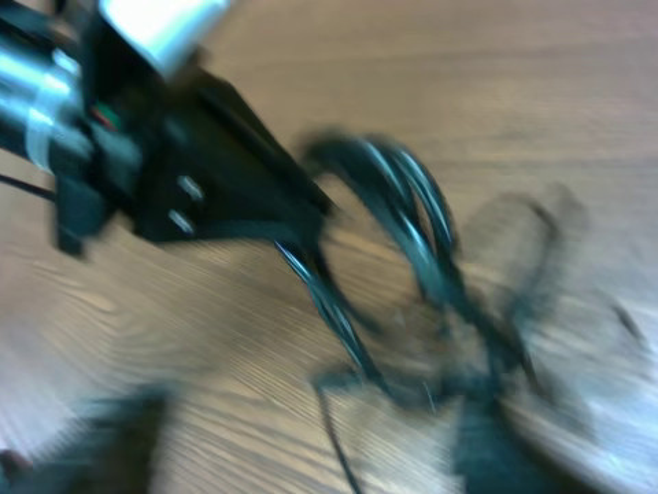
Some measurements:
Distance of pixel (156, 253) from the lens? Depth: 53.4 cm.
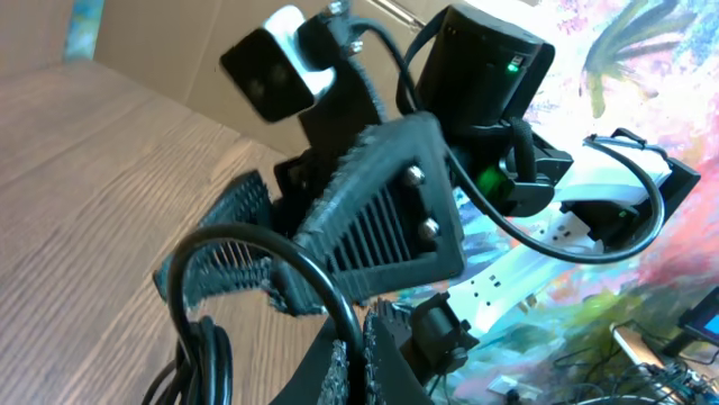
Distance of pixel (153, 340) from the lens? Depth: 42.1 cm.
